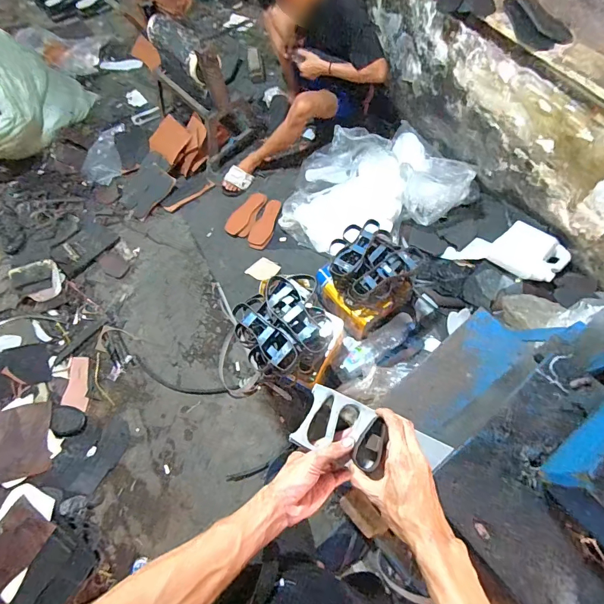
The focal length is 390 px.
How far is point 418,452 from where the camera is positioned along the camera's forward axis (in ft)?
1.627

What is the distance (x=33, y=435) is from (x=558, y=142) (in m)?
1.986

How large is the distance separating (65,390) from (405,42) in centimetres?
188.6

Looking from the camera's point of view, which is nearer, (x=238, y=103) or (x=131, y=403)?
(x=131, y=403)

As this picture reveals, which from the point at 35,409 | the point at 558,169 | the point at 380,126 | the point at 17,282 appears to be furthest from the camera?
the point at 380,126

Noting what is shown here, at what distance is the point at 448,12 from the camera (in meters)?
1.302

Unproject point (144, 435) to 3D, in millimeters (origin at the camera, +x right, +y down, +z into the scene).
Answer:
(-571, 485, 1407)

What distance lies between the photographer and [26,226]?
1.746m

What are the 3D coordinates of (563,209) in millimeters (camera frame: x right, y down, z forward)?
(900, -319, 1335)

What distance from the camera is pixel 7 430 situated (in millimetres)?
1338

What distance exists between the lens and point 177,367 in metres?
1.513

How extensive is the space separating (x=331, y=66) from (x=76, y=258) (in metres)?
1.296

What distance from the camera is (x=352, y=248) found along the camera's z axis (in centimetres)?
124.0

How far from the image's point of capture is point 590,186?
120.7 cm

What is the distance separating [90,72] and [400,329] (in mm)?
2208

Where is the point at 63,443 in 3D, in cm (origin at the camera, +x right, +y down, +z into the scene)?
(-84.0, 49.8, 136.7)

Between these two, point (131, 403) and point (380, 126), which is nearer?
point (131, 403)

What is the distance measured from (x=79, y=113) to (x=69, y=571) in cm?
202.9

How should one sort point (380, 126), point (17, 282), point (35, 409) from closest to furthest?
1. point (35, 409)
2. point (17, 282)
3. point (380, 126)

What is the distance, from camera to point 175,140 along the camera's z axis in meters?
1.780

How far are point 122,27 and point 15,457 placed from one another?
2.323 metres

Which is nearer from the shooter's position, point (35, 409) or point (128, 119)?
point (35, 409)

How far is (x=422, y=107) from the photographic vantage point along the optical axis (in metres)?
1.680
